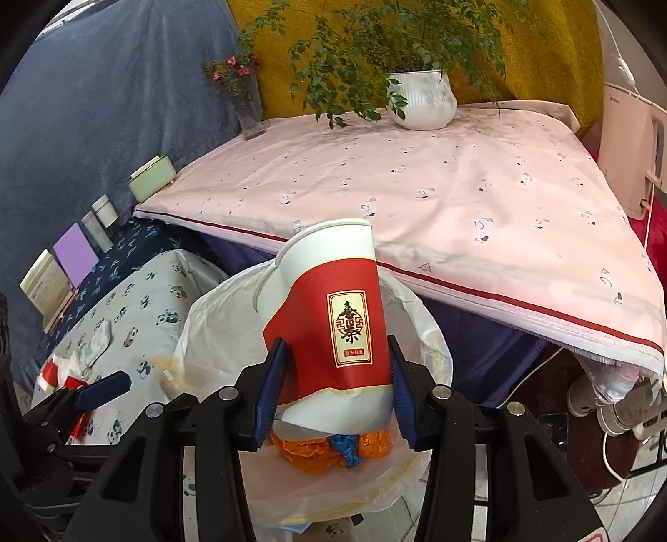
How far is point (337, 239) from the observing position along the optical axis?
0.108 metres

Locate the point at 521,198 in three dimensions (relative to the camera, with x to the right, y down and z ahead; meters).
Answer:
(0.214, -0.094, 0.231)

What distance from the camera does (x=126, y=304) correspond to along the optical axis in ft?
1.137

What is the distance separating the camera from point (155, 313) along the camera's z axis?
304 millimetres

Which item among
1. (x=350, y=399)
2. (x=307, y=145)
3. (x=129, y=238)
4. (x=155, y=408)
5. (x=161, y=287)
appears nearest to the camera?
(x=155, y=408)

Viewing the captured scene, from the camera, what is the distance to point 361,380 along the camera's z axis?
0.308ft

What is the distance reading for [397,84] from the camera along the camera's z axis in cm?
39.6

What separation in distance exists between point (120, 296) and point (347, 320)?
0.510 m

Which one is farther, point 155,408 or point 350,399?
point 350,399

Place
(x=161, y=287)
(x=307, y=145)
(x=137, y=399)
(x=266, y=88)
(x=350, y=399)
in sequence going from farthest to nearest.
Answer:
(x=266, y=88) > (x=307, y=145) > (x=161, y=287) > (x=137, y=399) > (x=350, y=399)

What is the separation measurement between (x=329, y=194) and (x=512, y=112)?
1.987 feet

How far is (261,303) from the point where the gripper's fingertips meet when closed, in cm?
4.7

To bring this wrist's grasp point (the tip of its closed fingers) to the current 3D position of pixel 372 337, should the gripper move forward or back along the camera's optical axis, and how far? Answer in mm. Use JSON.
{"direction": "back", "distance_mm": 30}

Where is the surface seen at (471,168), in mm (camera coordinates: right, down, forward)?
(189, -156, 301)

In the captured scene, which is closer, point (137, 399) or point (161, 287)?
point (137, 399)

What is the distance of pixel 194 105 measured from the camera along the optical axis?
809 mm

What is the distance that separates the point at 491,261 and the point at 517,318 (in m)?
0.050

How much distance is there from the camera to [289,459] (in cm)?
27.5

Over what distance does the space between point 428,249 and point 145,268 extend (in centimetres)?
51.2

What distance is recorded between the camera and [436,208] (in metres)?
0.246

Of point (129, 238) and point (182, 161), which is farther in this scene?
point (182, 161)

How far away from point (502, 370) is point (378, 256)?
406 millimetres

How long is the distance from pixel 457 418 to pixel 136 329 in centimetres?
39.7

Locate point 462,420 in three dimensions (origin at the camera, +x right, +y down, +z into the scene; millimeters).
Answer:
(37, 41, 61)

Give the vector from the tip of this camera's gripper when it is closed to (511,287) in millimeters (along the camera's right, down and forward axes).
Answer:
(132, -31, 33)

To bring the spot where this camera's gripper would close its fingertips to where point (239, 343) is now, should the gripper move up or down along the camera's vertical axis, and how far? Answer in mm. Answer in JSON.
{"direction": "down", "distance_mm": 39}

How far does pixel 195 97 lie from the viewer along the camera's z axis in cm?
78.9
